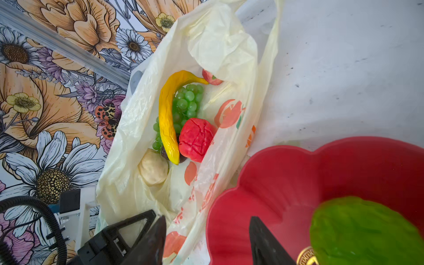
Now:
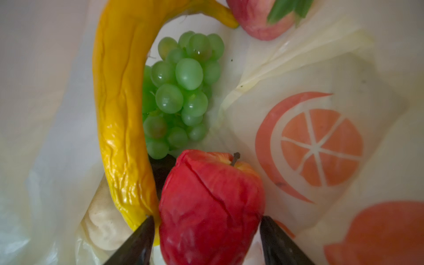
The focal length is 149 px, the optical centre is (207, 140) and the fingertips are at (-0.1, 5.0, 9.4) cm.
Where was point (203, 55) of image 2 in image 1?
[194, 90]
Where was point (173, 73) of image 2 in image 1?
[184, 96]
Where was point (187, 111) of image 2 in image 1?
[188, 109]
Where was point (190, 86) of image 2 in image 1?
[190, 99]
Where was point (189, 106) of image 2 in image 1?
[189, 107]
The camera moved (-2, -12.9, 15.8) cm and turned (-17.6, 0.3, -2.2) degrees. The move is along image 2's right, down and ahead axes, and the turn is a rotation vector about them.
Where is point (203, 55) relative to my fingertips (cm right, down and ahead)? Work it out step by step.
In image 1: (194, 90)
Lens distortion: small, but non-square pixels can throw off triangulation
Depth by eye: about 10.6 cm
Right of the camera: about -0.3 cm
Down from the camera: about -5.7 cm
From the fingertips = (right, down, depth) - fingertips = (-0.3, -5.7, 10.6) - (-0.1, 5.0, 9.4) = (-0.2, -10.7, 1.2) cm
Between the fingers? no
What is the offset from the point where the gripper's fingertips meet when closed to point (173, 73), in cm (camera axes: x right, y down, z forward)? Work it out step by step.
In image 1: (184, 96)
Lens distortion: small, but non-square pixels can throw off triangulation
Depth by eye: about 10.1 cm
Right of the camera: about -2.3 cm
Down from the camera: about -4.2 cm
From the fingertips = (right, down, depth) - fingertips = (-2.3, -4.2, 10.1) - (-0.1, 5.0, 9.4) = (-2.2, -9.2, 0.7) cm
Between the fingers? no
